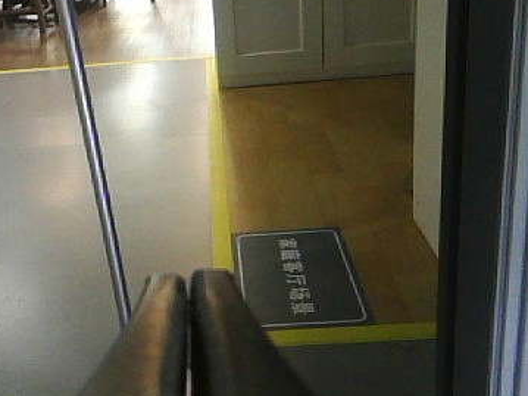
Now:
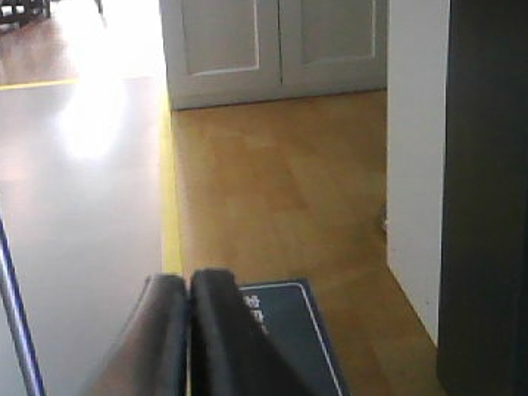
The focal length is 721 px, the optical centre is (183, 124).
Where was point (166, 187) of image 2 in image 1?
[215, 152]
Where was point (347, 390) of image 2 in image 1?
[371, 311]
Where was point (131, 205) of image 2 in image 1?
[184, 166]
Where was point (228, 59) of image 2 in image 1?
[274, 42]
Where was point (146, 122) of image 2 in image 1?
[197, 98]
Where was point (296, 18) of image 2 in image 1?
[338, 4]
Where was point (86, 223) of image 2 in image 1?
[143, 179]
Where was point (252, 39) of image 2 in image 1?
[296, 23]
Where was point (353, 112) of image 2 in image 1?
[390, 92]
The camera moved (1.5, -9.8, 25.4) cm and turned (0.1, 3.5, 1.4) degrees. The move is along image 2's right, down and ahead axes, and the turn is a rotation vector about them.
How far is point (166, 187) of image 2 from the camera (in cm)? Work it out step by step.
Match in image 1: (215, 152)
Lens distortion: small
Without the rotation = (215, 152) rotated by (-0.1, -3.5, -1.4) degrees = (172, 153)
Shift in y = 153 - 187 = -34 px
Pixels from centre = 153 - 124 = 29 px
Depth = (focal length · move down - pixels from centre · move ahead) / shift = (721 · (-9.8) - 29 · 25.4) / (-34) = (-7065.8 - 736.6) / (-34) = -7802.4 / (-34) = 229.5 cm
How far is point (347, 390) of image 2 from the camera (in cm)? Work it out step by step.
Match in image 1: (371, 311)
Lens distortion: small
Without the rotation = (371, 311) rotated by (-0.1, -3.5, -1.4) degrees = (329, 306)
Shift in y = 306 - 390 = -84 px
Pixels from centre = 306 - 124 = 182 px
Depth = (focal length · move down - pixels from centre · move ahead) / shift = (721 · (-9.8) - 182 · 25.4) / (-84) = (-7065.8 - 4622.8) / (-84) = -11688.6 / (-84) = 139.2 cm
